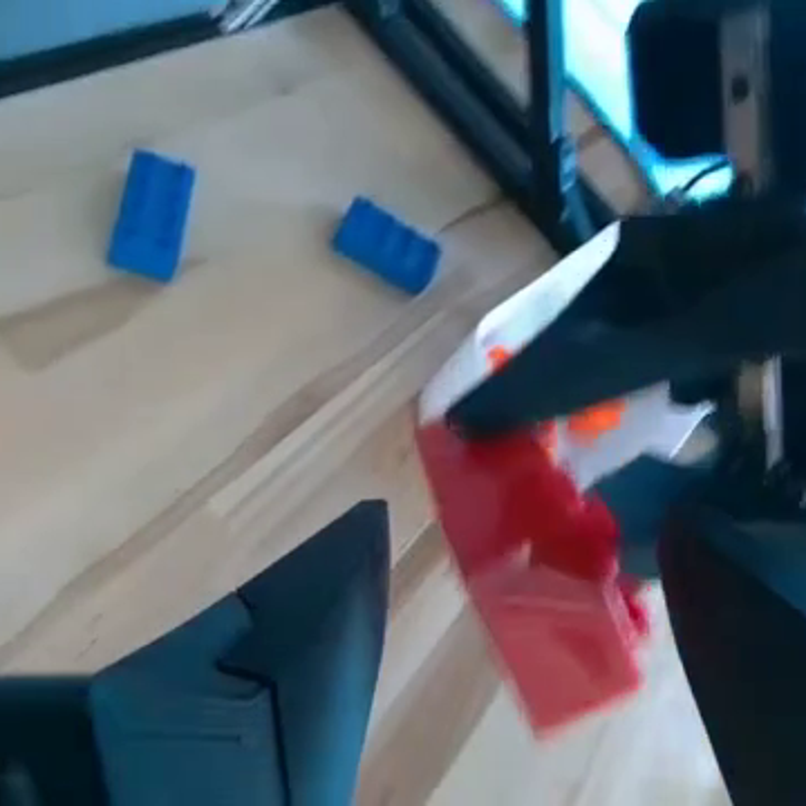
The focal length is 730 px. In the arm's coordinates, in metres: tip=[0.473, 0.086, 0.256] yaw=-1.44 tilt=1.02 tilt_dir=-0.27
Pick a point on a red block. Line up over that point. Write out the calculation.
Red block: pixel (531, 536)
Going straight down, the gripper lands at: (149, 724)
Error right in the picture ≈ 0.020 m
Error up in the picture ≈ 0.012 m
Picture right, in the arm's axes = (cos(yaw), sin(yaw)) = (cos(-1.44), sin(-1.44)) = (0.130, -0.991)
Picture up, in the arm's axes = (-sin(yaw), cos(yaw)) = (0.991, 0.130)
Move = error right * picture right + error up * picture up = 0.020 * (0.130, -0.991) + 0.012 * (0.991, 0.130) = (0.014, -0.018) m
New position = tip + move = (0.473, 0.086) + (0.014, -0.018) = (0.487, 0.068) m
Distance to move = sqrt(0.014^2 + (-0.018)^2) = 0.023 m
Lined up before the move (within 0.02 m)? 0.023 >= 0.02, so no
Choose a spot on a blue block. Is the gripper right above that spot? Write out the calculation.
Blue block: pixel (377, 242)
Going straight down, the gripper lands at: (149, 724)
Error right in the picture ≈ 0.069 m
Error up in the picture ≈ 0.275 m
Picture right, in the arm's axes = (cos(yaw), sin(yaw)) = (cos(-1.44), sin(-1.44)) = (0.130, -0.991)
Picture up, in the arm's axes = (-sin(yaw), cos(yaw)) = (0.991, 0.130)
Move = error right * picture right + error up * picture up = 0.069 * (0.130, -0.991) + 0.275 * (0.991, 0.130) = (0.281, -0.033) m
New position = tip + move = (0.473, 0.086) + (0.281, -0.033) = (0.754, 0.053) m
Distance to move = sqrt(0.281^2 + (-0.033)^2) = 0.283 m
Lined up (within 0.02 m)? 0.283 >= 0.02, so no
